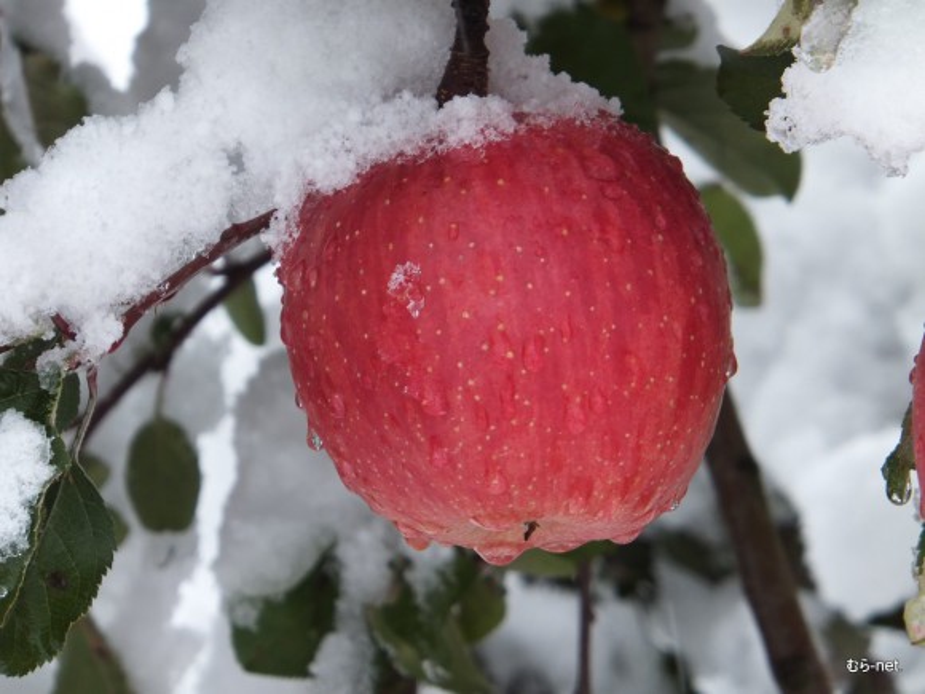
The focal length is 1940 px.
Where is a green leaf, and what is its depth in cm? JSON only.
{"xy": [723, 133], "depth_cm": 50.5}
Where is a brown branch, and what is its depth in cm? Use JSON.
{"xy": [174, 339], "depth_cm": 47.8}
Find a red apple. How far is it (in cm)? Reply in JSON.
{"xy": [512, 337], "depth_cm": 33.5}
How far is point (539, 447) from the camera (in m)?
0.339
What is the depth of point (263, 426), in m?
0.491
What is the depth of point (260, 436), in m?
0.489
